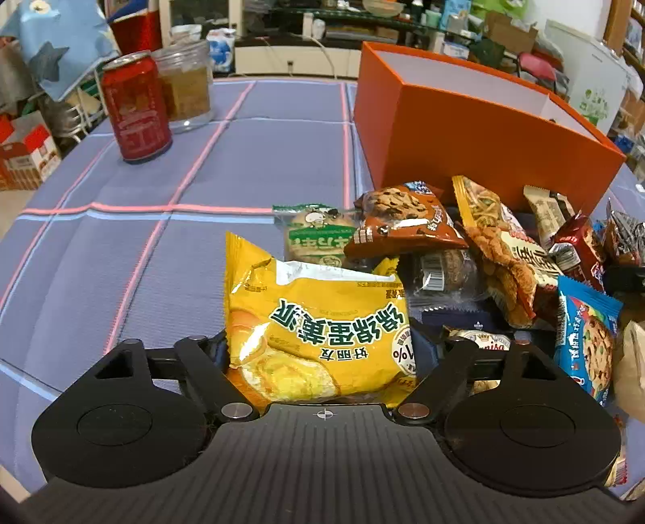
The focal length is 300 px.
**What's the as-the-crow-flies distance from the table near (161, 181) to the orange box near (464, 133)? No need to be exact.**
26 cm

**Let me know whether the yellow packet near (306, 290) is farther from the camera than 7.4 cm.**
Yes

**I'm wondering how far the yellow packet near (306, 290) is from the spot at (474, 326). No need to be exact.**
10 cm

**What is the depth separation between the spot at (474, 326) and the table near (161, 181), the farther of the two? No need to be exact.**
9 cm

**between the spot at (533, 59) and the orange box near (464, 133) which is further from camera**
The spot at (533, 59)

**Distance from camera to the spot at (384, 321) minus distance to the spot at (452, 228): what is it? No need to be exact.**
-4 cm

